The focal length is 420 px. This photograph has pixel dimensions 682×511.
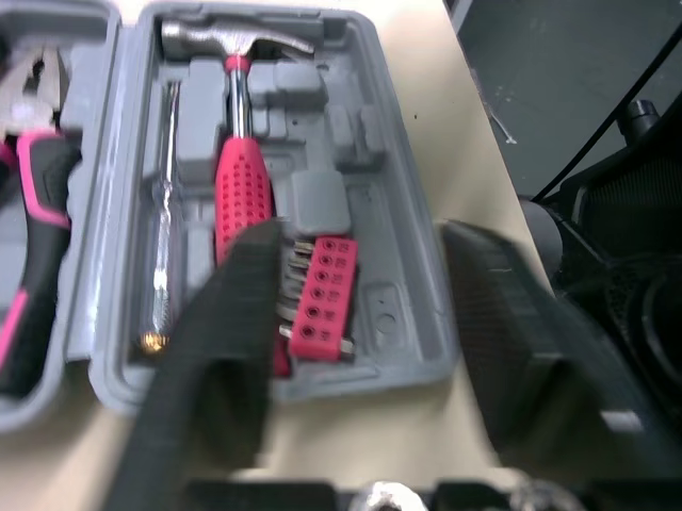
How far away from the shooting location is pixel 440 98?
239mm

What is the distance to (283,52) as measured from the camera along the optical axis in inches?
8.82

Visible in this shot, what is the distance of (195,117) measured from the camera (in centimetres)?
18.3

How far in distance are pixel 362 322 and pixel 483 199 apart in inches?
3.57

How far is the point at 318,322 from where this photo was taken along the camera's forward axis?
14.4 cm

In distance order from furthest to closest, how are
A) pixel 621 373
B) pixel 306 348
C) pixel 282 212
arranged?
pixel 282 212 > pixel 306 348 > pixel 621 373

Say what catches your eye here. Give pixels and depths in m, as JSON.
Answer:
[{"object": "pink-handled hammer", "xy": [243, 186], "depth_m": 0.166}, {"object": "pink bit holder", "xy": [321, 299], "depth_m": 0.150}]

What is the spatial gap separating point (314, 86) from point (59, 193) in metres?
0.123

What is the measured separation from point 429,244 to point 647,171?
271 mm

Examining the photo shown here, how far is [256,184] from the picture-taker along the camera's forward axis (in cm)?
16.9

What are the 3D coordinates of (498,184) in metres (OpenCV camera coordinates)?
(0.078, -0.035, 0.207)

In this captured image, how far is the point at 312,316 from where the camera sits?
146 millimetres

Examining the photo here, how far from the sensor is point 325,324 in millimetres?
145

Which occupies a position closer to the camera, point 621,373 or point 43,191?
point 621,373

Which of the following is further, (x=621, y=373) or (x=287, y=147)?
(x=287, y=147)

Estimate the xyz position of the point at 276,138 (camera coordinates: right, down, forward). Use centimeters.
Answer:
(-3.1, -5.5, 19.8)

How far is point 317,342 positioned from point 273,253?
0.060 meters

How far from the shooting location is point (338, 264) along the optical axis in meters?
0.160
